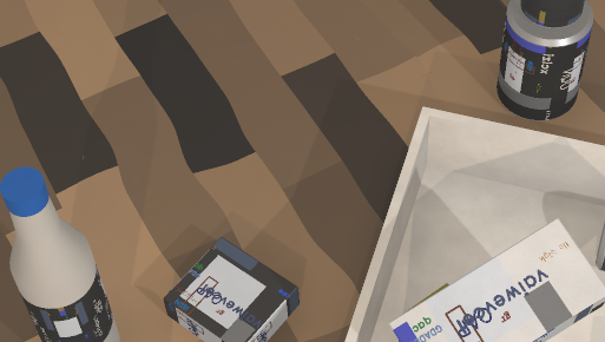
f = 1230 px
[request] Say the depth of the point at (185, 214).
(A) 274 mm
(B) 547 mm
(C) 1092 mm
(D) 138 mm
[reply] (C) 1092 mm
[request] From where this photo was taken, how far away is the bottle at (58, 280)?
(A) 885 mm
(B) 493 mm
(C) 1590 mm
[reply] (A) 885 mm
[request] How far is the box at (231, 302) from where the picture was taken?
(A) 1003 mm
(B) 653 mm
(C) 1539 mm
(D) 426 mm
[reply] (A) 1003 mm
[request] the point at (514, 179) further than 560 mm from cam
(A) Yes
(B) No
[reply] (A) Yes
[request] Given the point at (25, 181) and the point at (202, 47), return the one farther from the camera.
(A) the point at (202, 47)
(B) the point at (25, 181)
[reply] (A) the point at (202, 47)
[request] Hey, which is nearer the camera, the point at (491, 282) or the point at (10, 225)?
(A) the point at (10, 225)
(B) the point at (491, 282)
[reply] (B) the point at (491, 282)
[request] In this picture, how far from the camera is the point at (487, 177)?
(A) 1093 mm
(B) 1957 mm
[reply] (A) 1093 mm
